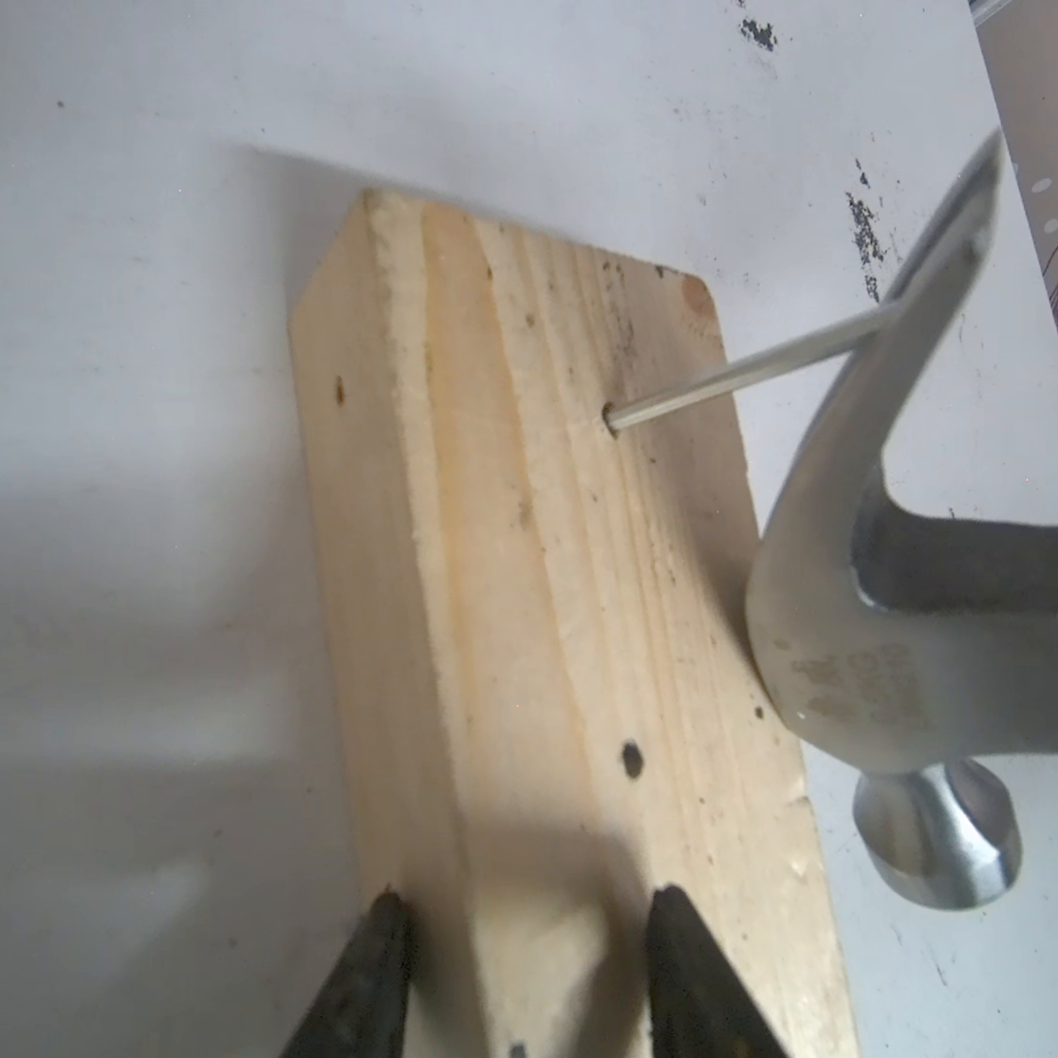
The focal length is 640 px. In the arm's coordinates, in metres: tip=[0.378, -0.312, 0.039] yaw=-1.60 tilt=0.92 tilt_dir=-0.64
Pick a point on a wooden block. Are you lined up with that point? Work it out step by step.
Wooden block: at (575, 756)
Where the gripper would land if lowered straight down: (525, 918)
Gap right in the image ≈ 0.002 m
Gap up in the image ≈ 0.022 m
Image right, in the arm's axes = (cos(yaw), sin(yaw)) = (cos(-1.60), sin(-1.60)) = (-0.029, -1.000)
Image up, in the arm's axes = (-sin(yaw), cos(yaw)) = (1.000, -0.029)
Move = gap right × image right + gap up × image up = 0.002 × (-0.029, -1.000) + 0.022 × (1.000, -0.029) = (0.022, -0.003) m
Target = tip + move = (0.378, -0.312) + (0.022, -0.003) = (0.400, -0.315) m
Length of the move = √(0.022² + (-0.003)²) = 0.022 m
Lined up (within 0.02 m)? 0.022 ≥ 0.02, so no
